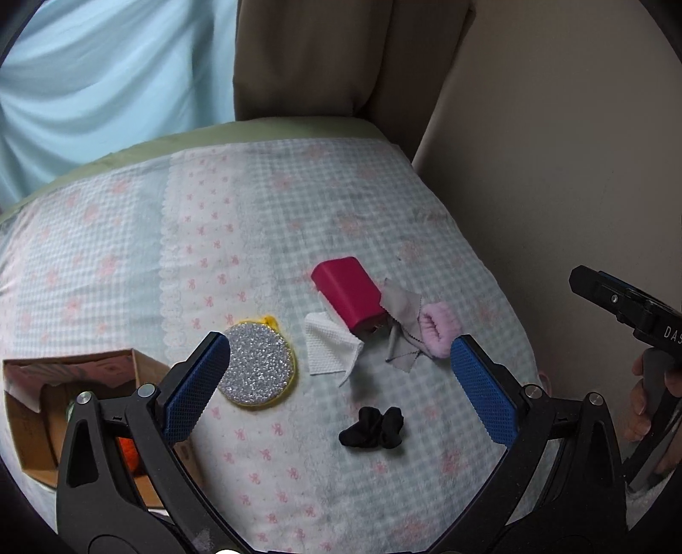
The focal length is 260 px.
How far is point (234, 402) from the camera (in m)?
0.263
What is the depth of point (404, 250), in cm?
43.5
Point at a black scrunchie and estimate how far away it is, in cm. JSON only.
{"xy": [373, 428], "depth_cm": 25.2}
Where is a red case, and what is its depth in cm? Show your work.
Position in the image: (348, 298)
Edge pixels: (327, 260), (373, 323)
Apparent size = sqrt((373 - 327)^2 + (323 - 260)^2) = 78 px
True size: about 10.1 cm
Depth = focal length * true size / apparent size = 260 * 10.1 / 78 = 33.7 cm
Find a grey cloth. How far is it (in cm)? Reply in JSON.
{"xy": [400, 323], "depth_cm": 33.5}
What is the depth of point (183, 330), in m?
0.302
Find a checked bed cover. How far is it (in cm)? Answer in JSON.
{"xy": [264, 204], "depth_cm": 43.8}
